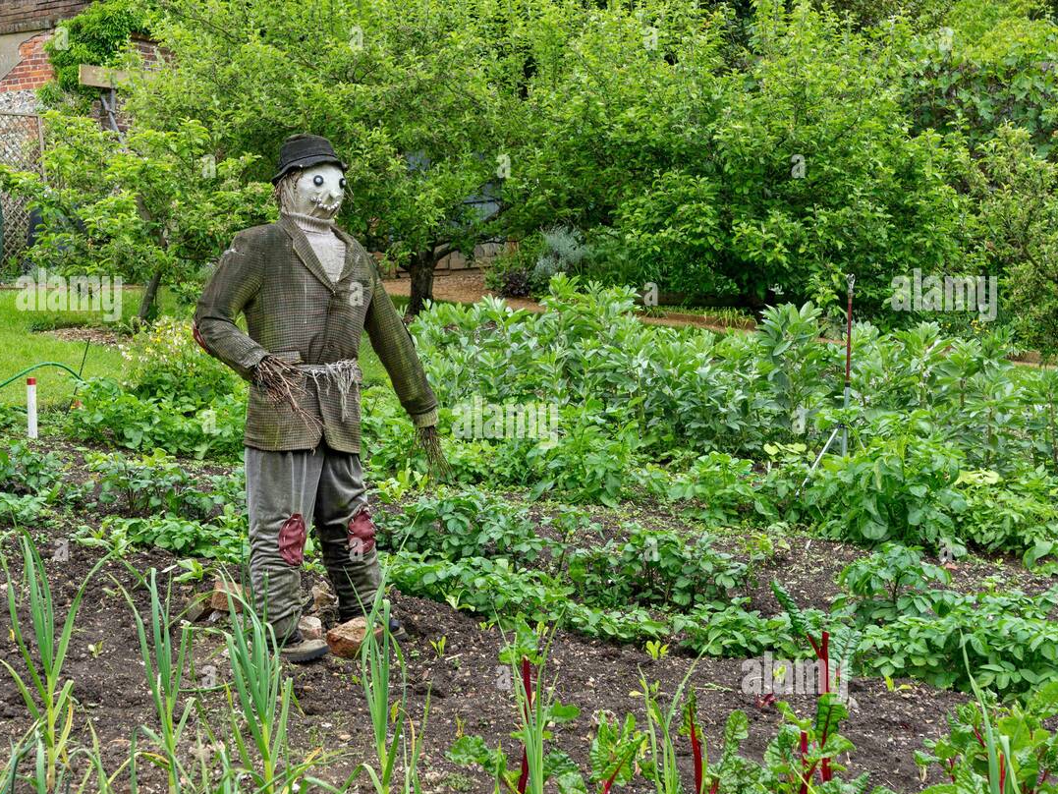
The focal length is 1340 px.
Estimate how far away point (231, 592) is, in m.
4.801
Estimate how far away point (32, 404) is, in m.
7.461
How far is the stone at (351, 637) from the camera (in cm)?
439.1
